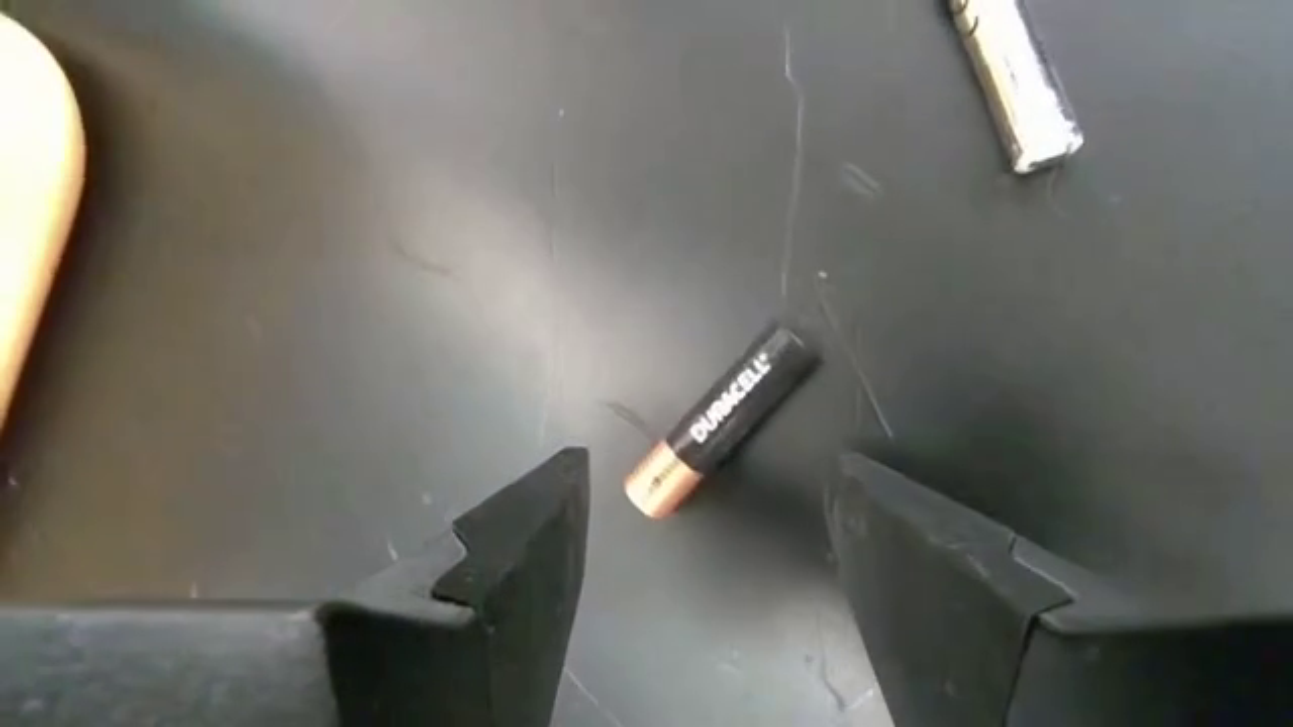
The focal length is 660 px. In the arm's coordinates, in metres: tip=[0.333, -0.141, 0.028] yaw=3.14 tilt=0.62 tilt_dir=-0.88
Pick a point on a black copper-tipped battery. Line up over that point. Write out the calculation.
Black copper-tipped battery: at (722, 421)
Spot straight below the gripper: (770, 476)
Offset right in the picture ≈ -0.006 m
Offset up in the picture ≈ 0.011 m
Picture right, in the arm's axes = (cos(yaw), sin(yaw)) = (cos(3.14), sin(3.14)) = (-1.000, 0.002)
Picture up, in the arm's axes = (-sin(yaw), cos(yaw)) = (-0.002, -1.000)
Move = offset right × picture right + offset up × picture up = -0.006 × (-1.000, 0.002) + 0.011 × (-0.002, -1.000) = (0.006, -0.011) m
New position = tip + move = (0.333, -0.141) + (0.006, -0.011) = (0.339, -0.152) m
Length of the move = √(0.006² + (-0.011)²) = 0.013 m
Lined up before moving (within 0.02 m)? 0.013 < 0.02, so yes
